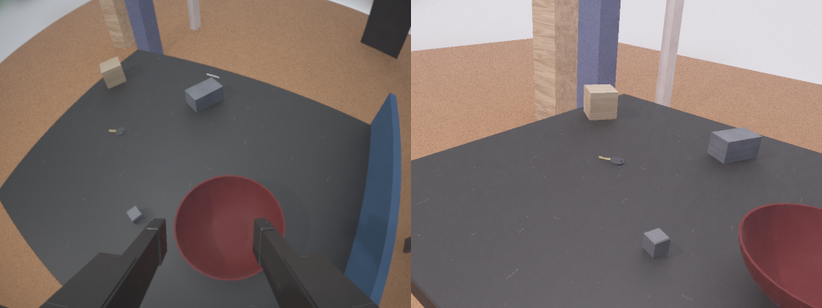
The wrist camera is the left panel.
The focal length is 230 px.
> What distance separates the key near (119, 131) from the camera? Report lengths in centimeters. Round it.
53 centimeters
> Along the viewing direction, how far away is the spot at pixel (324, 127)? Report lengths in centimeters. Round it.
51 centimeters
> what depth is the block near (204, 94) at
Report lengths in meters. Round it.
0.53 meters
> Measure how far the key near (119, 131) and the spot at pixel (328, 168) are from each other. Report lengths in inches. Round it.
20 inches
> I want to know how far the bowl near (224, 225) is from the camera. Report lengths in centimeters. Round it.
39 centimeters
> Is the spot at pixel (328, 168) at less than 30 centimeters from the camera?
no
